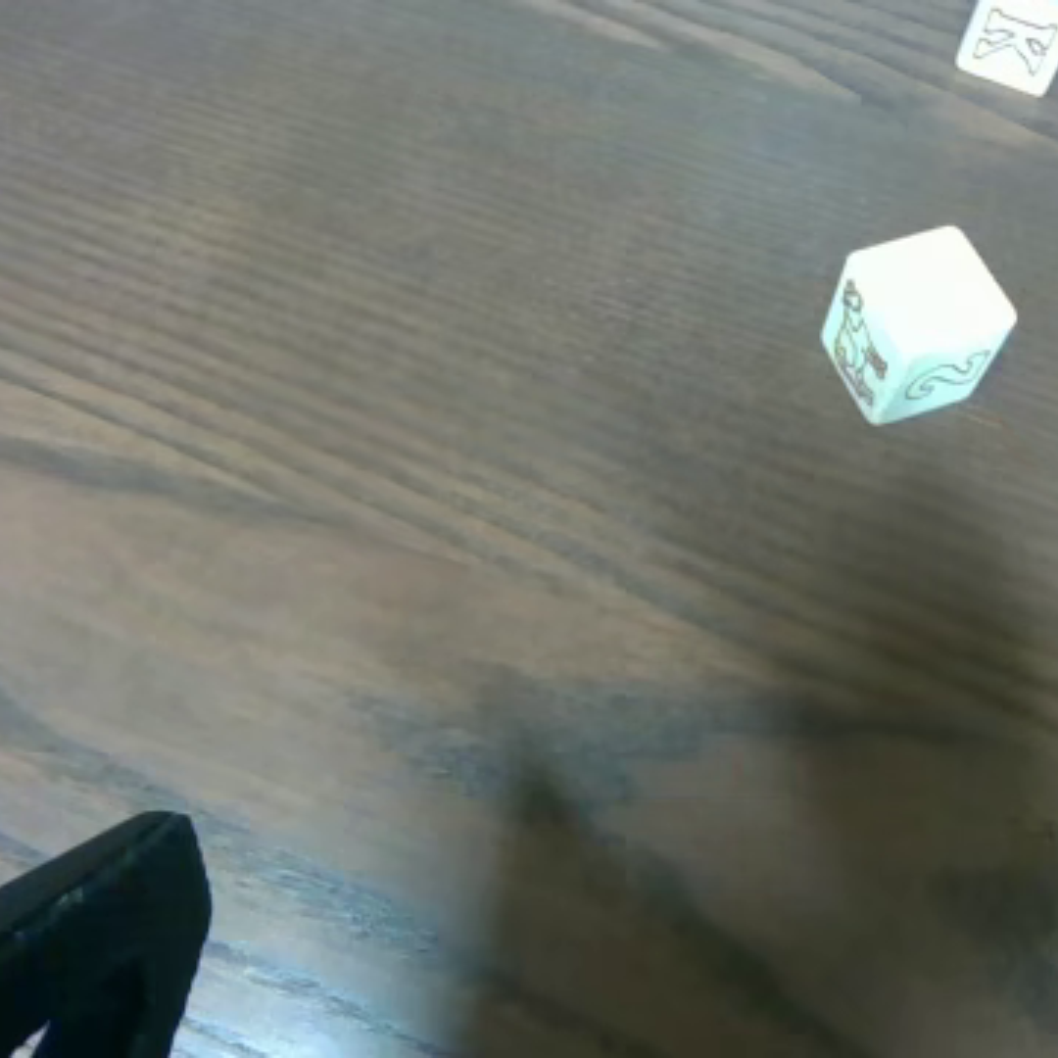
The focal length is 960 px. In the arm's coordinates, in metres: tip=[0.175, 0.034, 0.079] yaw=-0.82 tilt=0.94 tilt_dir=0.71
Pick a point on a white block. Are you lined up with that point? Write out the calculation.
White block: at (924, 318)
Where the gripper would land if lowered straight down: (598, 941)
Offset right in the image ~ 0.067 m
Offset up in the image ~ 0.123 m
Image right, in the arm's axes = (cos(yaw), sin(yaw)) = (cos(-0.82), sin(-0.82)) = (0.682, -0.731)
Image up, in the arm's axes = (-sin(yaw), cos(yaw)) = (0.731, 0.682)
Move = offset right * image right + offset up * image up = 0.067 * (0.682, -0.731) + 0.123 * (0.731, 0.682) = (0.136, 0.035) m
Target = tip + move = (0.175, 0.034) + (0.136, 0.035) = (0.311, 0.069) m
Distance to move = sqrt(0.136**2 + 0.035**2) = 0.140 m
Lined up (within 0.02 m)? 0.140 >= 0.02, so no
